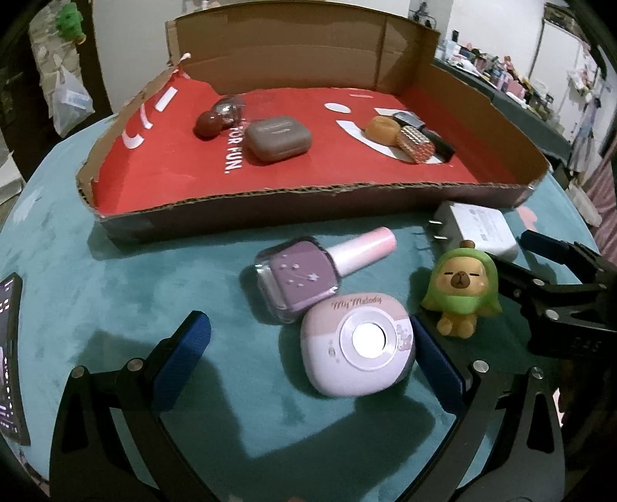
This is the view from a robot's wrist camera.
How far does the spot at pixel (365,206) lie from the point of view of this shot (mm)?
132mm
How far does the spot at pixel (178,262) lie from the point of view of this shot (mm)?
126mm
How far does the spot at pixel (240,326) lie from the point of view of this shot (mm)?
109mm
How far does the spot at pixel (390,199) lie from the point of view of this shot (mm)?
127mm
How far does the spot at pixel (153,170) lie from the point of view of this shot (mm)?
144mm
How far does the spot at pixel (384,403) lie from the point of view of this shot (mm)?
90mm
